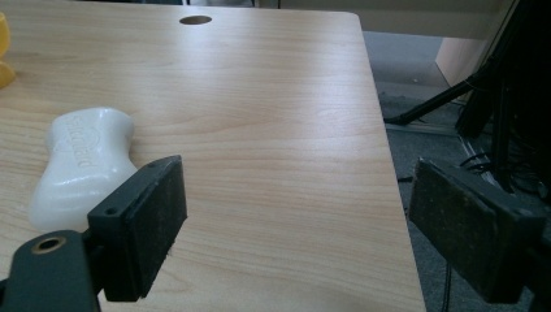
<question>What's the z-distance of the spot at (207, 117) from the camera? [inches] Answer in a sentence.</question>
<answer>The distance between the lens and the spot at (207, 117) is 8.9 in.</answer>
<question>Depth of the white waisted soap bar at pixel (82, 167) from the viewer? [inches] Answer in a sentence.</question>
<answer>The white waisted soap bar at pixel (82, 167) is at a depth of 5.5 in.</answer>
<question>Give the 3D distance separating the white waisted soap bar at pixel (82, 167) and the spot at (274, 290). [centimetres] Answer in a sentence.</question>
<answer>The white waisted soap bar at pixel (82, 167) and the spot at (274, 290) are 11.1 cm apart.</answer>
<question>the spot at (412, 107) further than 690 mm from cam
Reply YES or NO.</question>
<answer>YES.</answer>
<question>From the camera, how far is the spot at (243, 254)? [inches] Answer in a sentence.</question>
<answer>From where the picture was taken, the spot at (243, 254) is about 5.3 in away.</answer>
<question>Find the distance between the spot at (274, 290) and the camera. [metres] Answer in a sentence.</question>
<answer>The spot at (274, 290) is at a depth of 0.123 m.</answer>
